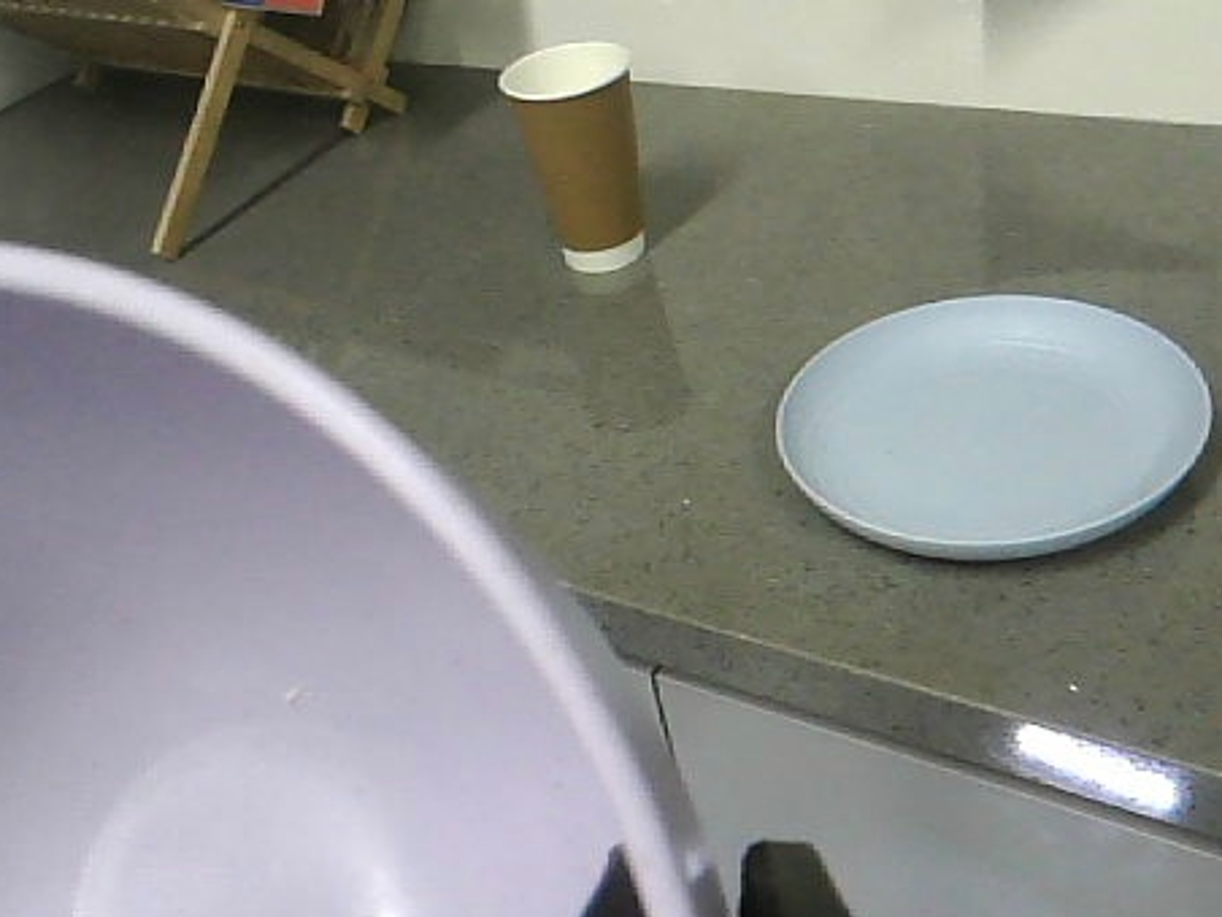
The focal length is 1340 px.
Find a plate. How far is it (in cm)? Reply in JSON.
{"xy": [969, 426], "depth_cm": 74.5}
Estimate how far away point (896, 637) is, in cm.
64.1
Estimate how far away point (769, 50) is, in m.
1.131
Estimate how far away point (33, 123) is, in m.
1.373
